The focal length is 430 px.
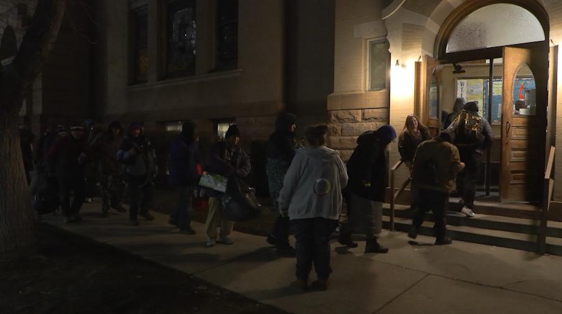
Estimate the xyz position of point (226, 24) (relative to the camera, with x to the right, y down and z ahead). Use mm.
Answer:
(-1491, -3609, 11766)

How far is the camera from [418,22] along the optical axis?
765 centimetres

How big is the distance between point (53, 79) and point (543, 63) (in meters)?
15.2

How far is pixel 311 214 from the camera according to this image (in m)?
4.17

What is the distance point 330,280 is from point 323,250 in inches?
21.3

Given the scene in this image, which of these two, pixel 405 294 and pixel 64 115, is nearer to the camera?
pixel 405 294

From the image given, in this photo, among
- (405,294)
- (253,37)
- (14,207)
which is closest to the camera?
(405,294)

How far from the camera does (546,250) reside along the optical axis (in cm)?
552

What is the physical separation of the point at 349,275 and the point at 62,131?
589 cm

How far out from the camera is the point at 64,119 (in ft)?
52.3

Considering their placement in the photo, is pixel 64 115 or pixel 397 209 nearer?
pixel 397 209

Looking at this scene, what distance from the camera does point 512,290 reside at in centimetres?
432

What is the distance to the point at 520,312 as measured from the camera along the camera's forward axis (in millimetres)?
3787

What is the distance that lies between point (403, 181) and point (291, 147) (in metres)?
3.21

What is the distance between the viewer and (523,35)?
7.32m

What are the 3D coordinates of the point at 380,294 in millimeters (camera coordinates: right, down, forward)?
(980, 1345, 4227)

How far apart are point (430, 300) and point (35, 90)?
16.0m

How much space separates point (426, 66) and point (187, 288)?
18.2 ft

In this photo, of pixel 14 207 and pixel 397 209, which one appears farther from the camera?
pixel 397 209

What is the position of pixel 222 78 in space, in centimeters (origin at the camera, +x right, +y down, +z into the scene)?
(-154, -207, 1138)

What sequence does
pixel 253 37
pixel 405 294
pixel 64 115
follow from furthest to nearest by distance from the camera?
pixel 64 115, pixel 253 37, pixel 405 294

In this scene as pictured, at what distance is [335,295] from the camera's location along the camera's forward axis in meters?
4.21

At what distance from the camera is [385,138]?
17.5 feet
